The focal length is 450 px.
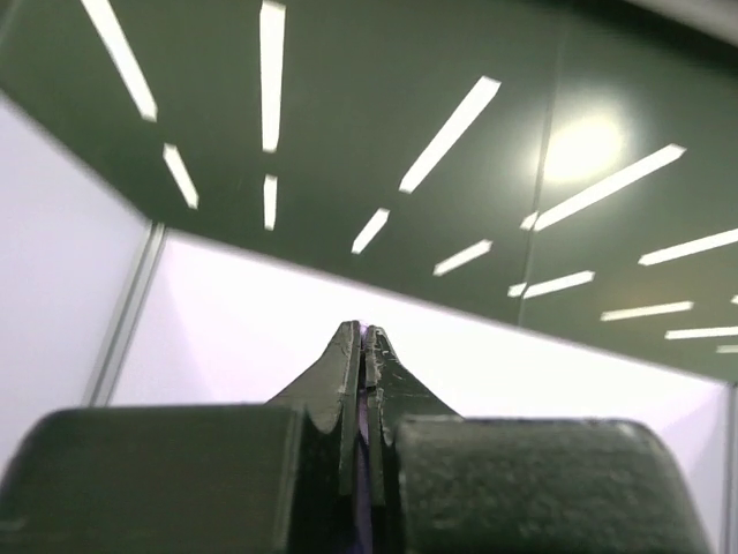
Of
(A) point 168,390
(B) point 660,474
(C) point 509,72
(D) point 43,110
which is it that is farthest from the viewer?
(C) point 509,72

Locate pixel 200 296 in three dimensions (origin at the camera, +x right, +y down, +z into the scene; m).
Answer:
(-0.301, 0.026, 0.792)

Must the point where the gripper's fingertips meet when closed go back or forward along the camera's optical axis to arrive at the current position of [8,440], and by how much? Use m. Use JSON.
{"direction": "forward", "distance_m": 0.380}

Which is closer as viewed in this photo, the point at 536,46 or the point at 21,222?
the point at 21,222

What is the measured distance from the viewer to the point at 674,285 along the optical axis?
1750 mm

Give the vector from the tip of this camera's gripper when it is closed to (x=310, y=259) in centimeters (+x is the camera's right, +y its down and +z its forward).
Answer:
(-19.1, -9.1, 130.4)

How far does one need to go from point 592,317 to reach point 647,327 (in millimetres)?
274

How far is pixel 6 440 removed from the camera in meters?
0.53

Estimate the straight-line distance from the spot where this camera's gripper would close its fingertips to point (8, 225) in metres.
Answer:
0.56

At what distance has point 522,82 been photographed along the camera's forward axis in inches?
57.04

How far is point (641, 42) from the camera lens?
1589 millimetres

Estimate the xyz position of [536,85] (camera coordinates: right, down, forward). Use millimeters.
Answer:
(544, -639, 1461)

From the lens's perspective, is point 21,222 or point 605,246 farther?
point 605,246

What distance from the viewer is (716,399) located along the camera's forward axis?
950 millimetres

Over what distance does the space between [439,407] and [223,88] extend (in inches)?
56.68

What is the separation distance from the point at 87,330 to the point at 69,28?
1077 millimetres

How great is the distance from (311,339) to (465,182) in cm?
81.8

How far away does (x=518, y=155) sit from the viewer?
1427 millimetres

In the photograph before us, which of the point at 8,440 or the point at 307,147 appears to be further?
the point at 307,147

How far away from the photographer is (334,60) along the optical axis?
1.33 metres

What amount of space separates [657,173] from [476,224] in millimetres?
764

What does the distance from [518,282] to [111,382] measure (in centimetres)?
120.1

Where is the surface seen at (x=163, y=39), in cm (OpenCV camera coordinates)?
(-60.1, -69.9, 128.8)

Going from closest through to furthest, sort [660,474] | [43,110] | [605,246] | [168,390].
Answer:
1. [660,474]
2. [168,390]
3. [43,110]
4. [605,246]

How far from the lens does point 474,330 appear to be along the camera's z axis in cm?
87.9

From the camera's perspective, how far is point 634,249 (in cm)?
163.6

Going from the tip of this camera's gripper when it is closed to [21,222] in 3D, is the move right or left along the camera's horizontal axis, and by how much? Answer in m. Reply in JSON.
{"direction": "left", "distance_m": 0.419}
